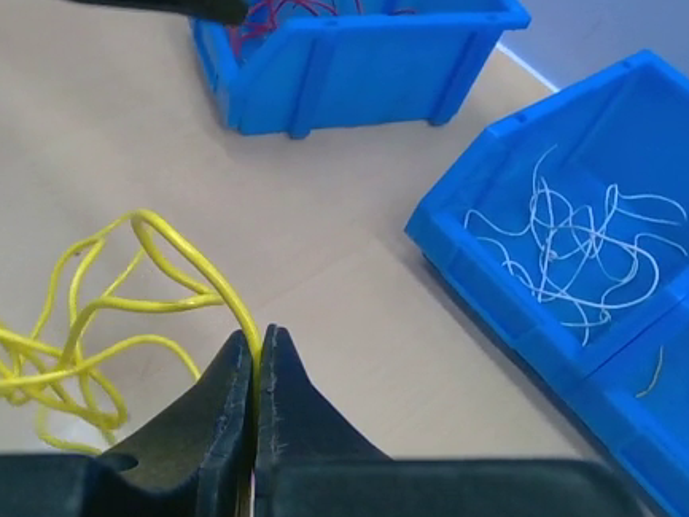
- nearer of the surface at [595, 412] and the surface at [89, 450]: The surface at [89, 450].
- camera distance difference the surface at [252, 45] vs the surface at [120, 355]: 19.2 cm.
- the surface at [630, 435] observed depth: 37.9 cm.
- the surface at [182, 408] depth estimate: 9.4 cm.
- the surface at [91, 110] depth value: 48.1 cm.
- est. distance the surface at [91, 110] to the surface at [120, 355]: 21.7 cm.
